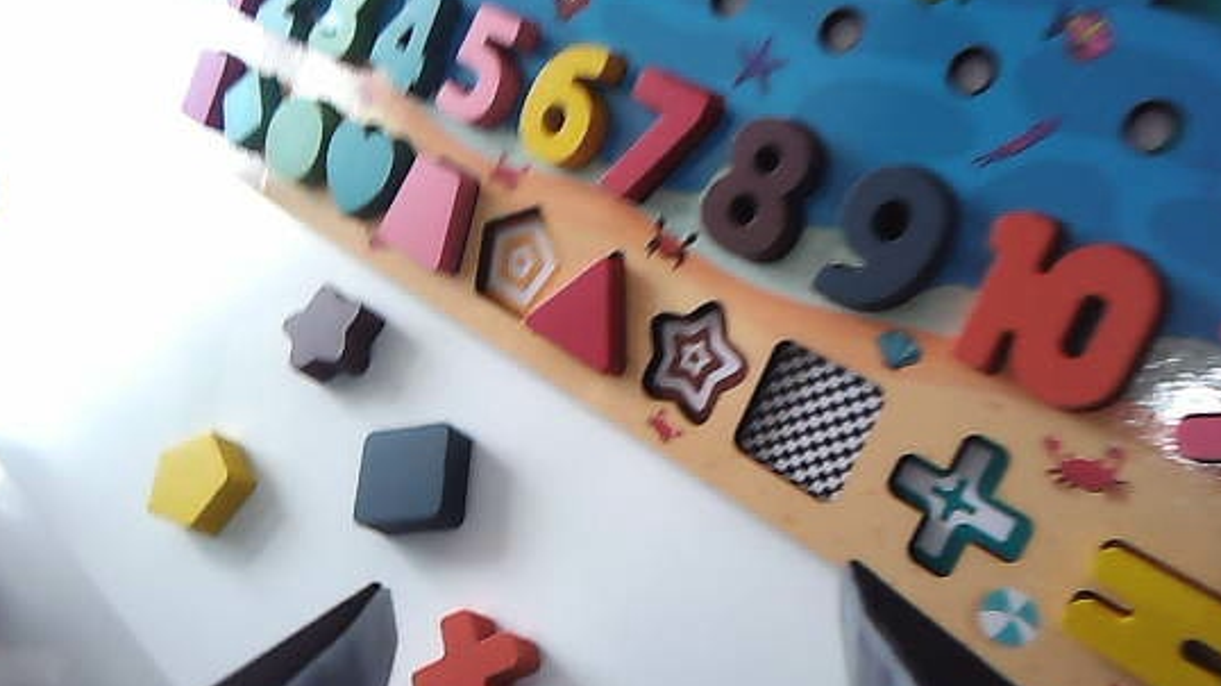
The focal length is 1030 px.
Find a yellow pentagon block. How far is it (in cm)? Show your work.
Pixel: (205, 480)
Edges: (185, 526), (221, 438)
Size in pixels = sqrt((221 - 185)^2 + (526 - 438)^2) = 95 px
True size ≈ 3.1 cm
Distance = focal length * true size / size in pixels = 1030 * 3.1 / 95 = 33.6 cm
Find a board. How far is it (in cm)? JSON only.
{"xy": [947, 207], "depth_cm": 24.4}
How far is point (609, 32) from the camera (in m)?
0.306
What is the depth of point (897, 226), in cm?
25.6
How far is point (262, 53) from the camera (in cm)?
40.1
